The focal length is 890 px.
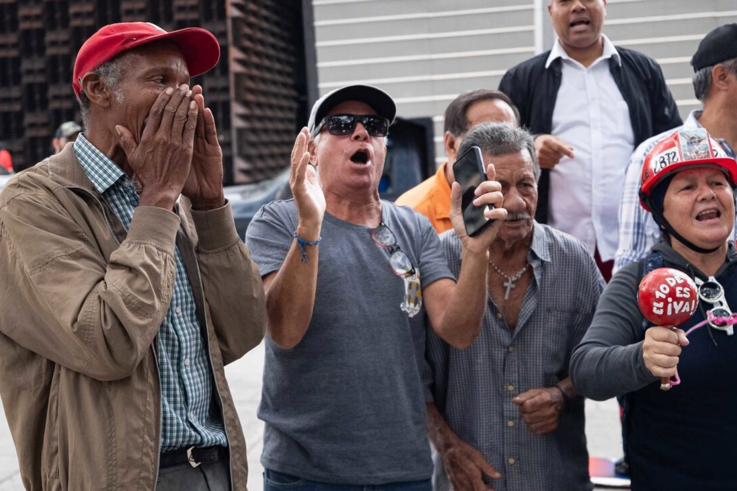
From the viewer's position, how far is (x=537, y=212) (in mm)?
4110

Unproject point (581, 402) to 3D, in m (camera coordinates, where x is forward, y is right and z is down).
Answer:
(2.85, 0.68, 0.50)

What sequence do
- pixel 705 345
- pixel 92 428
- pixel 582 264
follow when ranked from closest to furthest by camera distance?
pixel 92 428, pixel 705 345, pixel 582 264

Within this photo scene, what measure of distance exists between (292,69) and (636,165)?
16.6 metres

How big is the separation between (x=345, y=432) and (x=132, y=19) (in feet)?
52.0

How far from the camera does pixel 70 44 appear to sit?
17437mm

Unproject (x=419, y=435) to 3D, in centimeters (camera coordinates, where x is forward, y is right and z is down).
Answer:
(258, 15, 55)

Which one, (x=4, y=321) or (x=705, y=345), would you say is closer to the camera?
(x=4, y=321)

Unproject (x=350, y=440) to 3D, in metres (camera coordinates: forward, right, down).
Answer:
(2.51, -0.05, 0.55)

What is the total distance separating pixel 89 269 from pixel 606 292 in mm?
1479

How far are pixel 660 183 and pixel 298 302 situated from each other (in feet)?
3.62

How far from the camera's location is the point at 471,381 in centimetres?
283

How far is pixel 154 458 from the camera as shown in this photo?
1976mm

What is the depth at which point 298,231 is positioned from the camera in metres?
2.41

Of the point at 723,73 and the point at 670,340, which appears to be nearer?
the point at 670,340

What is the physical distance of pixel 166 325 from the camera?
2.13 m

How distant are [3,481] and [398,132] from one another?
4.01 meters

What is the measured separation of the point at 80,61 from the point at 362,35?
890cm

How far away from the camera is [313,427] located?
252cm

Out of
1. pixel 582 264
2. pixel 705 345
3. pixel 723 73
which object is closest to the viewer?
pixel 705 345

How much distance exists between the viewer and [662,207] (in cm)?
260

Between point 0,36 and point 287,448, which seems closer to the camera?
point 287,448

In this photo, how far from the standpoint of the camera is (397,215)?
278 centimetres
